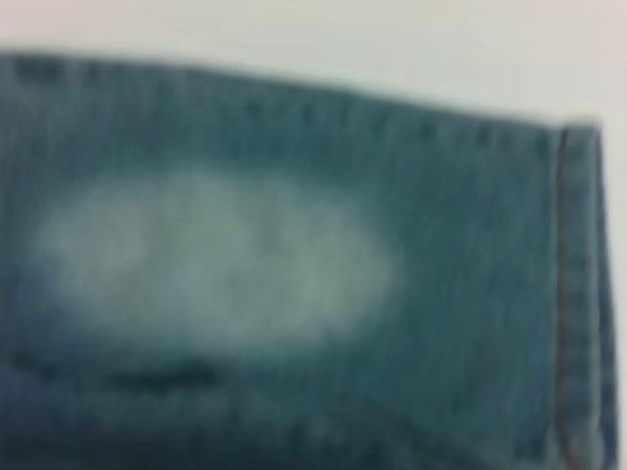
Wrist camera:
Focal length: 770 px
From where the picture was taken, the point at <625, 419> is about 30 centimeters away.
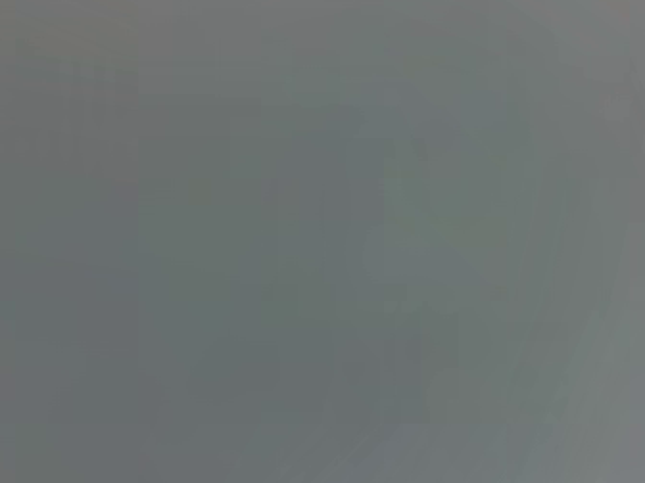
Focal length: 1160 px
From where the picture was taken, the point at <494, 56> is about 36 centimeters away.
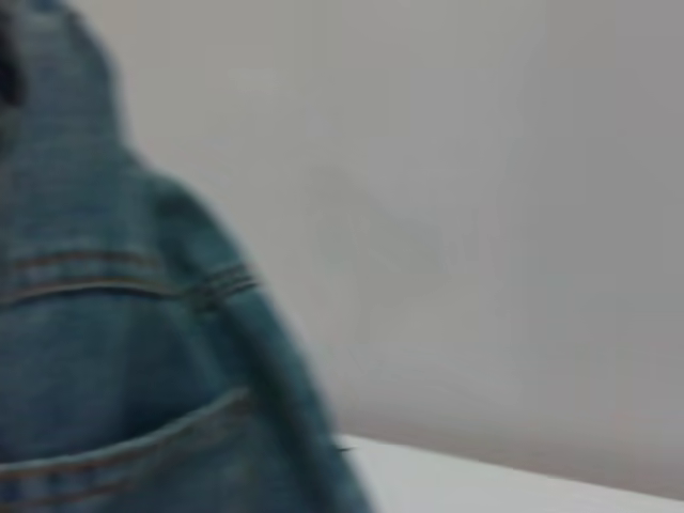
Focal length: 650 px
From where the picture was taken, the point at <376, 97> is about 36 centimeters away.
